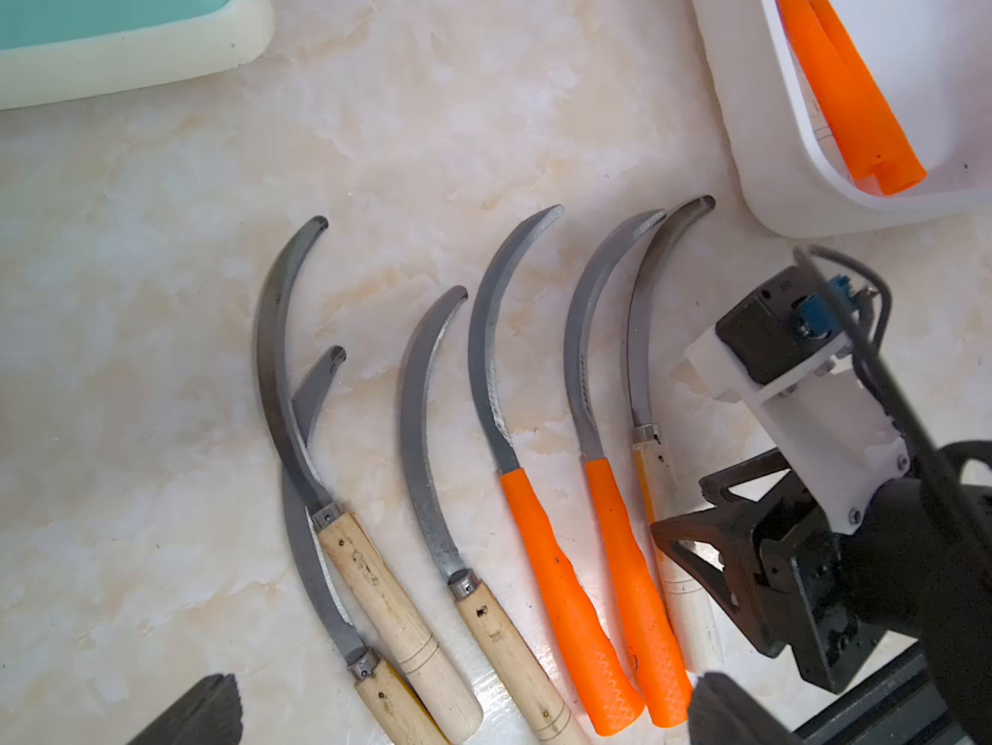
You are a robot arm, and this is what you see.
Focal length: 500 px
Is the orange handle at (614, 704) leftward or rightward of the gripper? To grasp the orange handle at (614, 704), the jaws have to slide right.
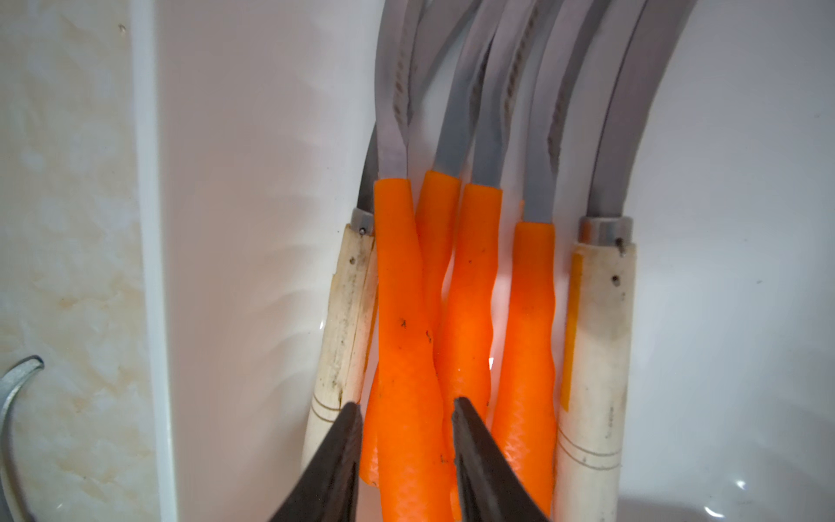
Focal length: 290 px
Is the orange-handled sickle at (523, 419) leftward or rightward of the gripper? To grasp the orange-handled sickle at (523, 419), the jaws have to slide right.
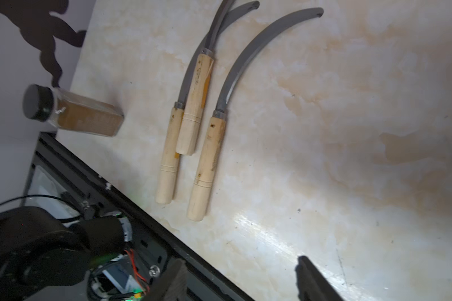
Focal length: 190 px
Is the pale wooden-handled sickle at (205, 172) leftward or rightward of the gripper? To grasp the pale wooden-handled sickle at (205, 172), the jaws have to slide left.
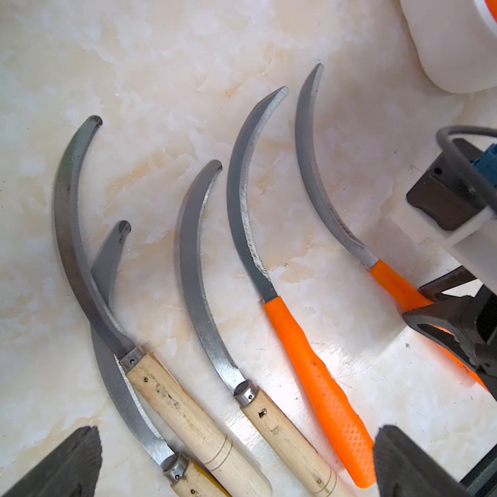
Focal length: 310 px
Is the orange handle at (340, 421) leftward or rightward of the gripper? To grasp the orange handle at (340, 421), the jaws have to slide right.
